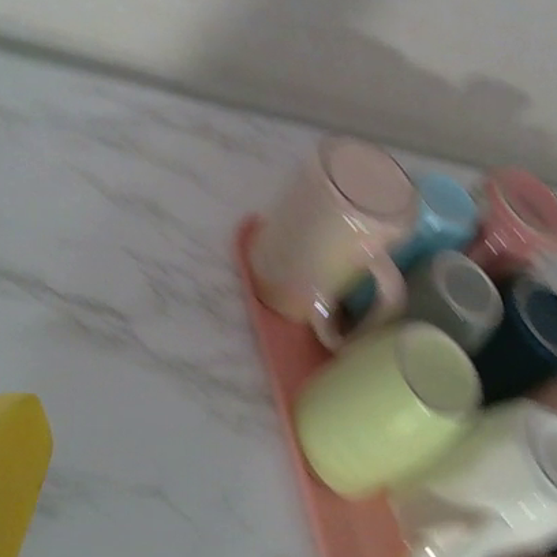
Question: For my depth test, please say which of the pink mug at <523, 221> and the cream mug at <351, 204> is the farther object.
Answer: pink mug

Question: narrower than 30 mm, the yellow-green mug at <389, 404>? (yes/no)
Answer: no

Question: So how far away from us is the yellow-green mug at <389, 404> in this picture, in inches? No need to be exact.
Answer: 11

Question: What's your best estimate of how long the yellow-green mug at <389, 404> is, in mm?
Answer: 117

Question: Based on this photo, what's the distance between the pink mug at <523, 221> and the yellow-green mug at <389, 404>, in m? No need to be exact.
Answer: 0.20

